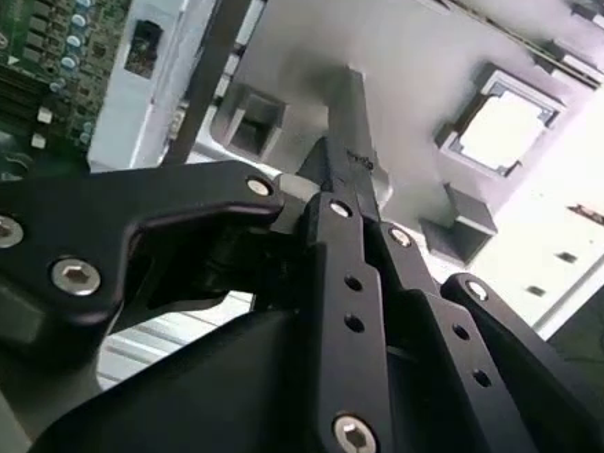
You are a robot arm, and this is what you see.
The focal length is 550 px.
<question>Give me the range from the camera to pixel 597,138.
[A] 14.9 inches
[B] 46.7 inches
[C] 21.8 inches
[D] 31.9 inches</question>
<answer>A</answer>
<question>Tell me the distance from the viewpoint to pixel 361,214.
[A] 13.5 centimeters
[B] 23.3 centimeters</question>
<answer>A</answer>
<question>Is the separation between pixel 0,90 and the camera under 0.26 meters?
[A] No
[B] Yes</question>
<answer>A</answer>
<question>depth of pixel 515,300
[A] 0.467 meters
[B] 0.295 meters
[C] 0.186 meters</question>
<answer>A</answer>
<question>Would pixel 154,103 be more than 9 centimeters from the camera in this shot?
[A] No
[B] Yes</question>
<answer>B</answer>
